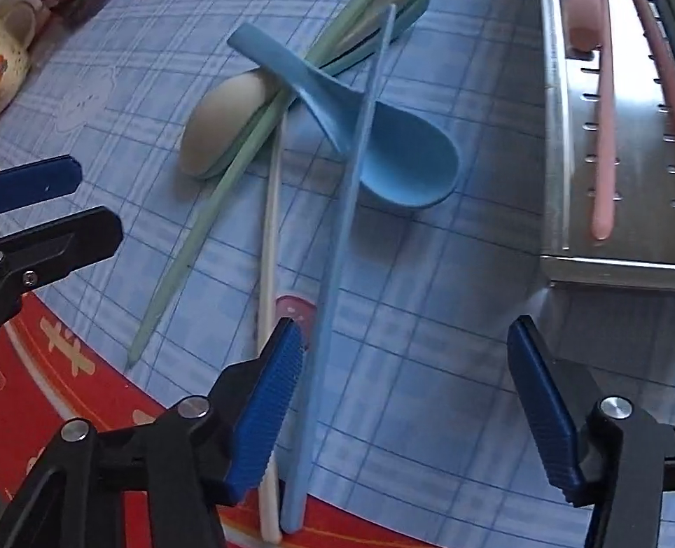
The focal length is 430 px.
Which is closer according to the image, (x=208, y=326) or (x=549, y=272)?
(x=549, y=272)

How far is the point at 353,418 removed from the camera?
0.504ft

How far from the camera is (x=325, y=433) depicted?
0.15 m

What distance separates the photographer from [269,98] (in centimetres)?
17.9

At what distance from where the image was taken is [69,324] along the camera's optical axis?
0.693 ft

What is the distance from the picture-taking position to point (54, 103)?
28.6cm

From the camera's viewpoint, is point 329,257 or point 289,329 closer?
point 289,329

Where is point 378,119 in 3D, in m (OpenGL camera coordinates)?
(0.016, 0.062, -0.165)

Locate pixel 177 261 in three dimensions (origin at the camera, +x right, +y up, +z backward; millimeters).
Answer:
(-75, 4, -193)

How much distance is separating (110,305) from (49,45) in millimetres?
336

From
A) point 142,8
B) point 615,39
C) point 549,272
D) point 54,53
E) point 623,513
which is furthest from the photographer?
point 54,53

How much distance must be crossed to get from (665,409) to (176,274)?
0.21m

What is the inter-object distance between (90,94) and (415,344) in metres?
0.29

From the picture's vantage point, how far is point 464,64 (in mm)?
178

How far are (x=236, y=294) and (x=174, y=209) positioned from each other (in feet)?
0.20

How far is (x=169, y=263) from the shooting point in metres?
0.20

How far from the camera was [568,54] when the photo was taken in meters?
0.16

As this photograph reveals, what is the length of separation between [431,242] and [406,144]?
3.9 cm

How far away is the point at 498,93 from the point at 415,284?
9.4 cm

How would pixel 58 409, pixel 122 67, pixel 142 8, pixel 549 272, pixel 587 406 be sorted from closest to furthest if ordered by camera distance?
pixel 587 406 < pixel 549 272 < pixel 58 409 < pixel 122 67 < pixel 142 8

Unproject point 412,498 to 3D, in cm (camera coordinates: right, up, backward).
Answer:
(2.4, -8.2, -13.9)

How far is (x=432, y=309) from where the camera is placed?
155mm
